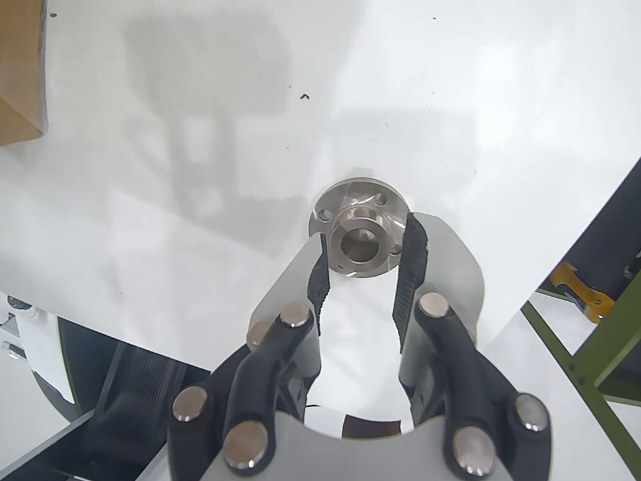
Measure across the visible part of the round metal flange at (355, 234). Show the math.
Physical size ≈ 5.0 cm
Edge pixels: (348, 275), (365, 178)
Apparent size = sqrt((365 - 348)^2 + (275 - 178)^2) = 98 px
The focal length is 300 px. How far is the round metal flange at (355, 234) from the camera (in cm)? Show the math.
Depth = focal length * physical size / apparent size = 300 * 5.0 / 98 = 15.3 cm
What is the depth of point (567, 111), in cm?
13.7
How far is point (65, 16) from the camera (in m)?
0.128
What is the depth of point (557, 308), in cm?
91.5
